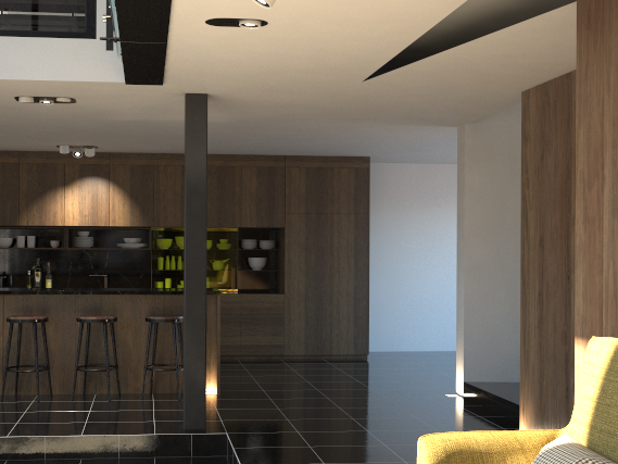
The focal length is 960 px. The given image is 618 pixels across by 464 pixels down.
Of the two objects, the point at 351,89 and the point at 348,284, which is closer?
the point at 351,89

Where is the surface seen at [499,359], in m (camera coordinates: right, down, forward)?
(1.87, 1.26, 9.61)

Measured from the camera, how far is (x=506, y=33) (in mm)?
5604

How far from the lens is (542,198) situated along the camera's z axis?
7255mm

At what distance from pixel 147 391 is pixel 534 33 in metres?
5.60

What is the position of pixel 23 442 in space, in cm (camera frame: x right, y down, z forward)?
(-219, 162, 726)

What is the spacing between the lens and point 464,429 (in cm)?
785

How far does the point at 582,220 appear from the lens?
476 centimetres

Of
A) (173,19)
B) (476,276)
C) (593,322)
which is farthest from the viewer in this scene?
(476,276)

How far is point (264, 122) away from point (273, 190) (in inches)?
130

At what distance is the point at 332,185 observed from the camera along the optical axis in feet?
42.1

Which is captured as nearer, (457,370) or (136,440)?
(136,440)

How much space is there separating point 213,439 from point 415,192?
7.16 meters

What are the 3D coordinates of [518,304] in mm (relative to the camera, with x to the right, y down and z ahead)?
(2061, 719, 9623)

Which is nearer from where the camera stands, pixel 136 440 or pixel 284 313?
pixel 136 440

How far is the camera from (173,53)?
6124mm

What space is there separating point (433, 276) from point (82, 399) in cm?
634

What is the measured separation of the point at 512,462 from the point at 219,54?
329 centimetres

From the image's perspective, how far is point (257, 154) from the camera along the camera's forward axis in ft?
41.6

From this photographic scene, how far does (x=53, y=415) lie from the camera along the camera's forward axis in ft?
26.9

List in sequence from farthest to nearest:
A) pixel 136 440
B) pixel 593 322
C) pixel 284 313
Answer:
1. pixel 284 313
2. pixel 136 440
3. pixel 593 322

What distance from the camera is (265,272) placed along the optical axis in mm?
13466

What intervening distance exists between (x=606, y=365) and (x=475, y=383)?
5.69m
